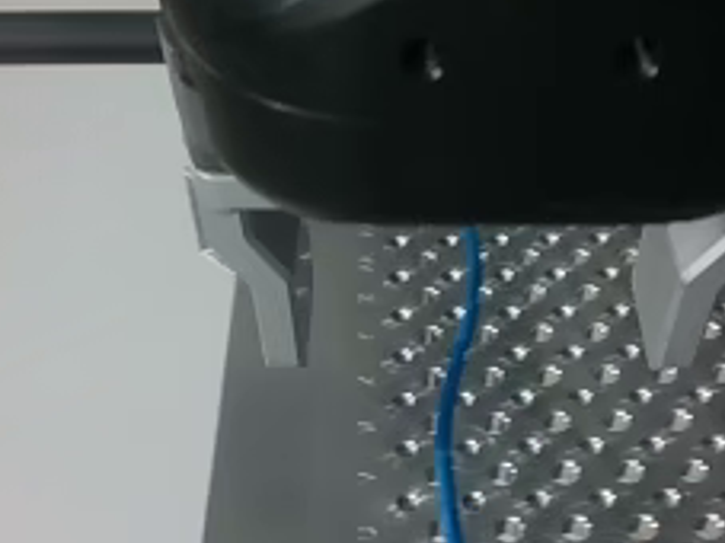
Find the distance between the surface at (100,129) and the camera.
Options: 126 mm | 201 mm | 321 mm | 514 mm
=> 514 mm
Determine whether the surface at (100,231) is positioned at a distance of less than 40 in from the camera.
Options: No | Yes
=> Yes
